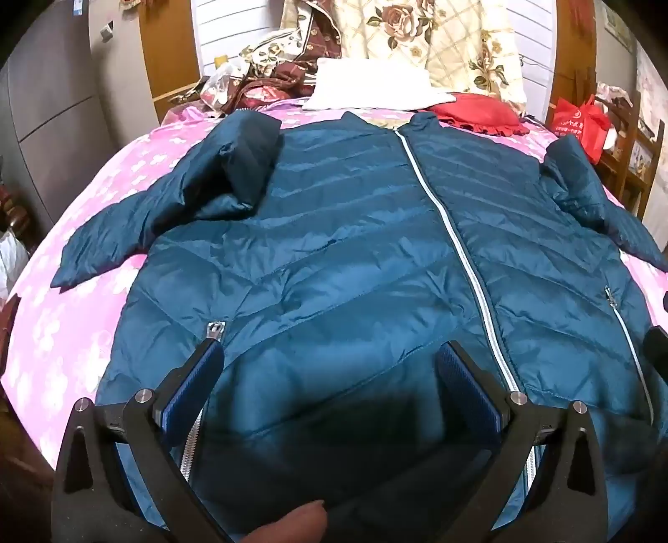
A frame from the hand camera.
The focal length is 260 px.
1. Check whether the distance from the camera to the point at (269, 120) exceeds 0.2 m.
Yep
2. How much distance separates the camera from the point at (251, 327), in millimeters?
Around 149 mm
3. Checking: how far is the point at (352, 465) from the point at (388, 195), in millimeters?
Around 227 mm
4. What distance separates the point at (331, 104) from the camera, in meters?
Around 0.604 m
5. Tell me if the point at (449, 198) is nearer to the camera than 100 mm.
Nope
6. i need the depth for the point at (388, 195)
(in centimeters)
Around 24.2 cm
